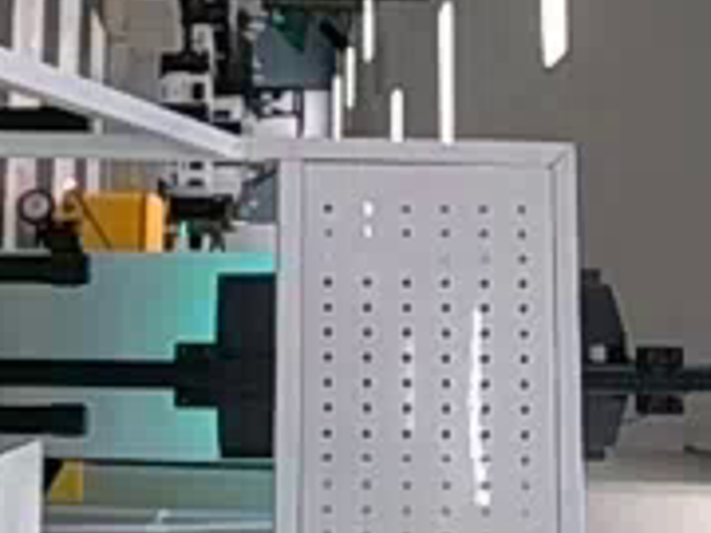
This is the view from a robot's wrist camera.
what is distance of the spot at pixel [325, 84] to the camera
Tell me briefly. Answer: From where the picture was taken, the spot at pixel [325, 84] is about 779 centimeters away.
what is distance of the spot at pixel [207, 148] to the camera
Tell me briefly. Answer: From where the picture was taken, the spot at pixel [207, 148] is about 53 centimeters away.
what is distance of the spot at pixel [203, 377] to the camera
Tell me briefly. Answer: From where the picture was taken, the spot at pixel [203, 377] is about 142 centimeters away.
